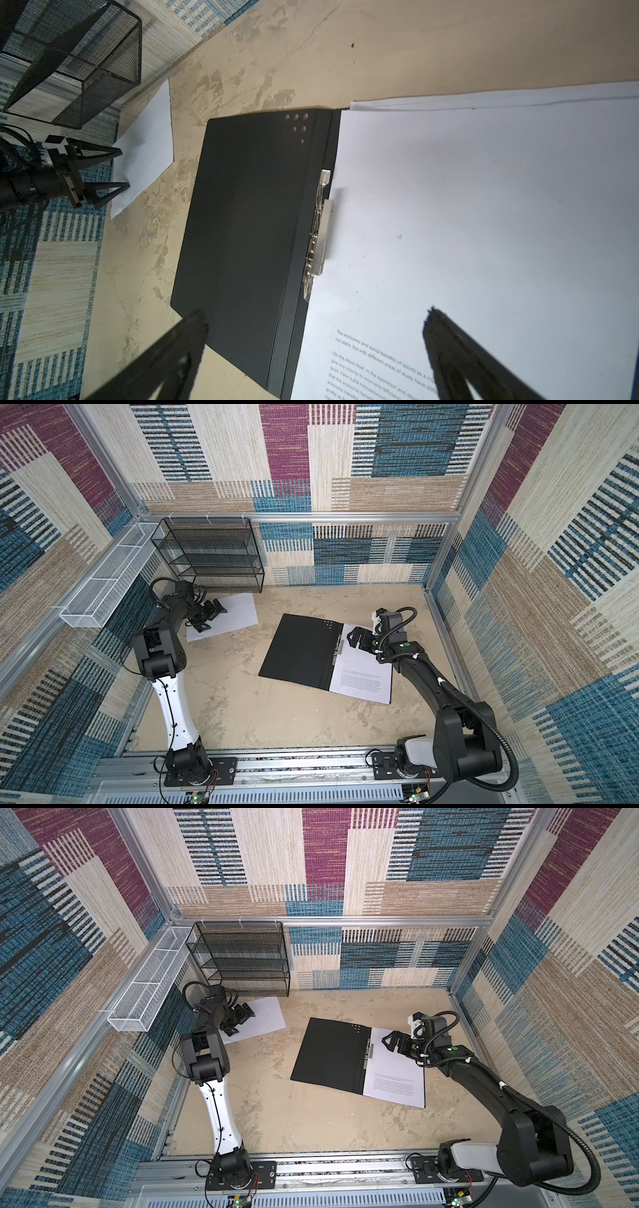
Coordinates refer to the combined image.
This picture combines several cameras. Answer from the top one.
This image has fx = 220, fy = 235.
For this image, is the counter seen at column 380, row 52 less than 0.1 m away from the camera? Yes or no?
No
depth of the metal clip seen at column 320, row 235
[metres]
The picture puts the metal clip seen at column 320, row 235 at a depth of 0.222 m.
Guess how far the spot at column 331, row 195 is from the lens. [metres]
Looking through the camera, the spot at column 331, row 195 is about 0.243 m away.
